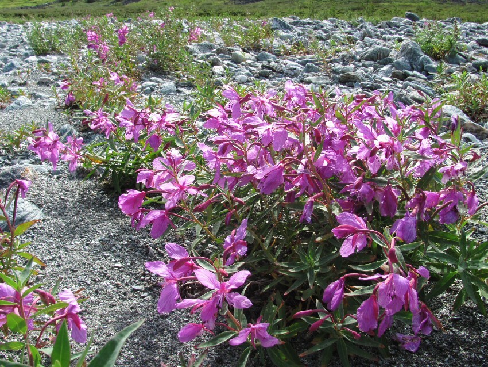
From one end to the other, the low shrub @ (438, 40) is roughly 0.3 metres.
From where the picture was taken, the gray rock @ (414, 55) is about 2.7 metres away.
